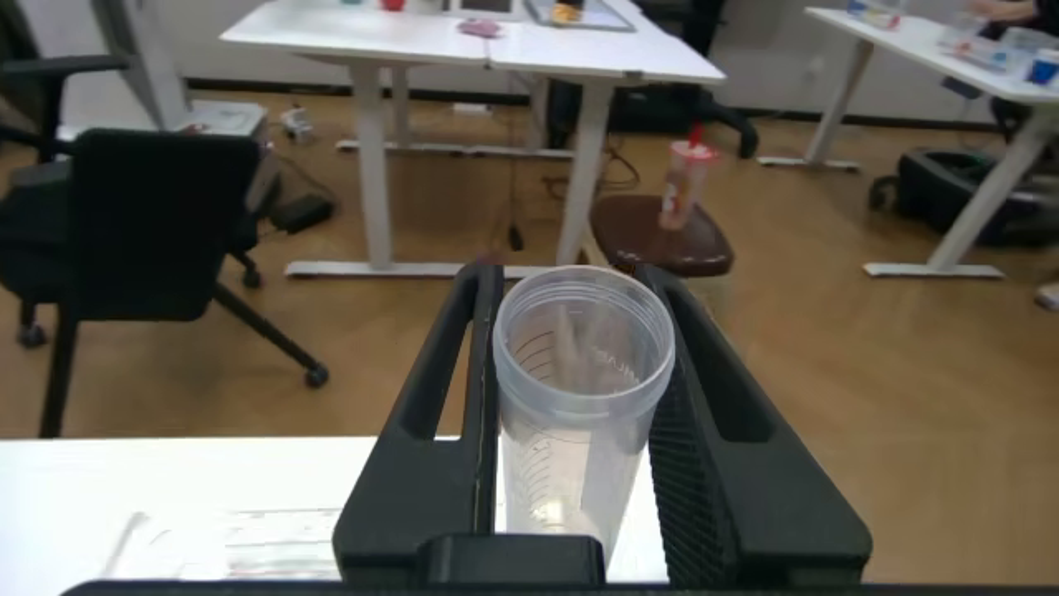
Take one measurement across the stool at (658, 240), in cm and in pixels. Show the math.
Actual size ~ 33.1 cm
Opposite edges: (591, 211), (728, 272)
Size in pixels = sqrt((728 - 591)**2 + (272 - 211)**2) = 150 px
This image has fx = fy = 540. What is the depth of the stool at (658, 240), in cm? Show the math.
Depth = focal length * actual size / size in pixels = 540 * 33.1 / 150 = 119.2 cm
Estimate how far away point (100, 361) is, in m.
1.347
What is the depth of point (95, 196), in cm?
77.7
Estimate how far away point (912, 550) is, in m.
1.159
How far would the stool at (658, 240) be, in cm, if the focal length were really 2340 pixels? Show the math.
Depth = focal length * actual size / size in pixels = 2340 * 33.1 / 150 = 516.4 cm
